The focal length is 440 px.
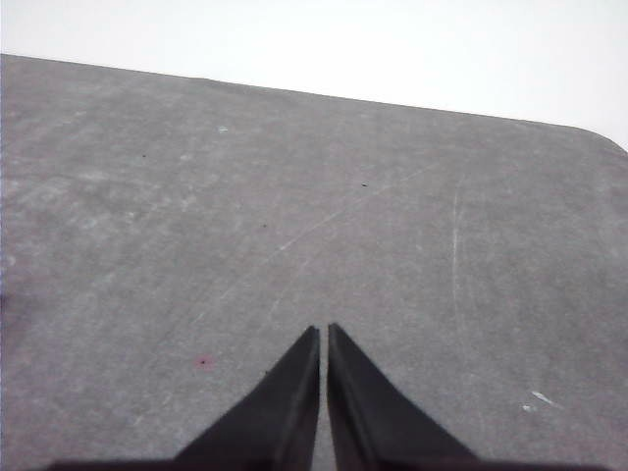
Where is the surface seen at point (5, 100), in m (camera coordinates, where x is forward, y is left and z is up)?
(0.535, 0.382, 0.161)

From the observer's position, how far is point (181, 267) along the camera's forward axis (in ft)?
1.038

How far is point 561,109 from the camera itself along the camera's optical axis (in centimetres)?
67.8

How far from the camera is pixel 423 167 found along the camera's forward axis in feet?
1.664

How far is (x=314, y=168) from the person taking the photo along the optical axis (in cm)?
47.4

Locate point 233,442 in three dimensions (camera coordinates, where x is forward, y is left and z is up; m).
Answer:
(0.071, 0.014, -0.033)

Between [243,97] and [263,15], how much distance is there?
120 mm

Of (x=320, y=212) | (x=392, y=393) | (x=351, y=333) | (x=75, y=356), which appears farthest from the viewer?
(x=320, y=212)

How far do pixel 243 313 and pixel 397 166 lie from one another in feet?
0.939

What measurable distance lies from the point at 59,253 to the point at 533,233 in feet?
1.285

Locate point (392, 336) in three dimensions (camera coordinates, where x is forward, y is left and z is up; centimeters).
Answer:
(28.3, -4.4, -6.5)

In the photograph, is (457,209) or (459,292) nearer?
(459,292)

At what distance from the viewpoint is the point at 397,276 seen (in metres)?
0.335

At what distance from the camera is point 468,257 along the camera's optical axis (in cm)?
36.5

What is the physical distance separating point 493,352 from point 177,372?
0.626 feet

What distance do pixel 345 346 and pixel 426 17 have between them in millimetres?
628

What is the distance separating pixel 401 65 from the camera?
0.661m

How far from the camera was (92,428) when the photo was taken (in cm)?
21.2

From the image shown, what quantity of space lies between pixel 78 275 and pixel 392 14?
0.537 metres

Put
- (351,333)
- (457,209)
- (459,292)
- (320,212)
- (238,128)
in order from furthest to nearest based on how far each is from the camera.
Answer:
(238,128)
(457,209)
(320,212)
(459,292)
(351,333)

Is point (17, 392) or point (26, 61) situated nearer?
point (17, 392)

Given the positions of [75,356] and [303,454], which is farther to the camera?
[75,356]

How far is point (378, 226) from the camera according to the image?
0.392 meters
